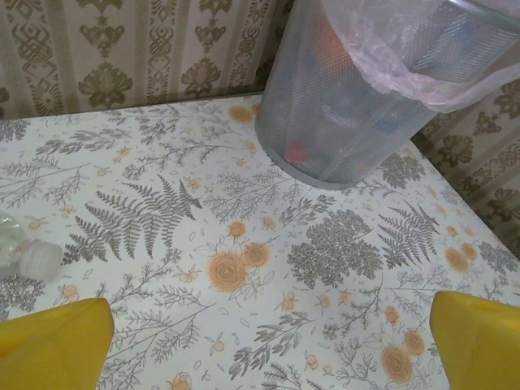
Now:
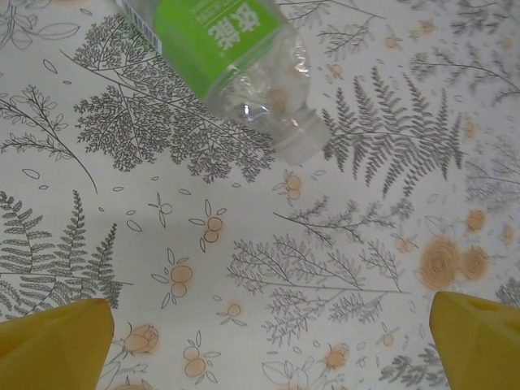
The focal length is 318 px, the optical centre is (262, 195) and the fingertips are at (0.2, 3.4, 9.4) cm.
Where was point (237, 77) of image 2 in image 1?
out of view
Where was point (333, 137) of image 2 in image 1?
[87, 246]
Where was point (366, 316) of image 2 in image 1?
[188, 341]
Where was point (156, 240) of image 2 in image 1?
out of view
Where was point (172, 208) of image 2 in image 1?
out of view
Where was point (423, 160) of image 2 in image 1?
[169, 219]
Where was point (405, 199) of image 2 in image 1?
[170, 248]
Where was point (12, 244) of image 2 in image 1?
out of view
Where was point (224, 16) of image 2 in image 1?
out of view
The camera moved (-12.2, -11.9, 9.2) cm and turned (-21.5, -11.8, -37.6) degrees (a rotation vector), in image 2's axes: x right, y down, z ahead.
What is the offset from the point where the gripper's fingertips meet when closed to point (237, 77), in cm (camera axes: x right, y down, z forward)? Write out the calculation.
Match in image 1: out of view, so can't triangulate
Depth by eye ≈ 15.5 cm
Right of the camera = (x − centre x) × depth / focal length = (237 − 262) × 15.5 / 318 = -1.2 cm
Down from the camera = (y − centre y) × depth / focal length = (77 − 195) × 15.5 / 318 = -5.8 cm
From the fingertips = (right, down, depth) − fingertips = (-1.2, -5.8, 15.5) − (0.2, 3.4, 9.4) = (-1.4, -9.2, 6.1) cm
Between the fingers? no
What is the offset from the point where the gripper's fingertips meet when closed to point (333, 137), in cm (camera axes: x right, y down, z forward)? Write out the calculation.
Match in image 1: (87, 246)
Lens distortion: small
With the camera's turn undone = (87, 246) rotated by (21.5, 11.8, 37.6) degrees = (195, 38)
Parallax in x = 195 − 333 = -138 px
Pixels from centre = 195 − 262 = -67 px
Depth = (focal length × move right − pixels from centre × move ahead) / parallax = (318 × (-12.2) − (-67) × 9.2) / (-138) = (-3879.6 − (-616.4)) / (-138) = -3263.2 / (-138) = 23.6 cm
Right of the camera = (x − centre x) × depth / focal length = (333 − 262) × 23.6 / 318 = 5.3 cm
Down from the camera = (y − centre y) × depth / focal length = (137 − 195) × 23.6 / 318 = -4.3 cm
From the fingertips = (right, down, depth) − fingertips = (5.3, -4.3, 23.6) − (0.2, 3.4, 9.4) = (5.1, -7.7, 14.2) cm
Between the fingers? no
